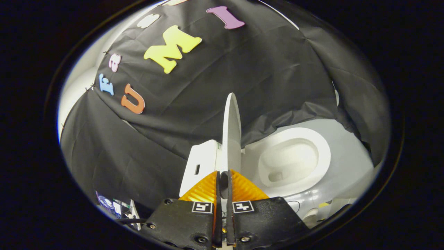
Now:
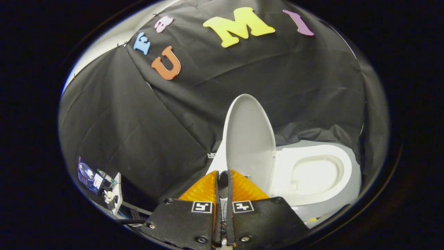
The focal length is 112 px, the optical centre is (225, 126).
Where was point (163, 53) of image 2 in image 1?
[126, 91]
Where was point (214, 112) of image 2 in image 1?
[187, 130]
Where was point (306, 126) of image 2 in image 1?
[277, 115]
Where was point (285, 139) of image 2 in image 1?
[261, 132]
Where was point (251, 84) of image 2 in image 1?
[204, 96]
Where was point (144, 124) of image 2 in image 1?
[135, 156]
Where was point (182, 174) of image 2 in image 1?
hidden
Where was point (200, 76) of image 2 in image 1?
[161, 103]
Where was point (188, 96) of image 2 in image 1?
[160, 122]
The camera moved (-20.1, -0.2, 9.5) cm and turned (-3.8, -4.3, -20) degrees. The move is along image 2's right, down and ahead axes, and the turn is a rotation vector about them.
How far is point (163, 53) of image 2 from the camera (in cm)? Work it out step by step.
Same point in image 1: (126, 91)
Lens distortion: too large to triangulate
Depth ~ 76.4 cm
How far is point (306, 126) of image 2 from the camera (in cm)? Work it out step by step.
Same point in image 1: (277, 115)
Lens distortion: too large to triangulate
Depth ~ 95.0 cm
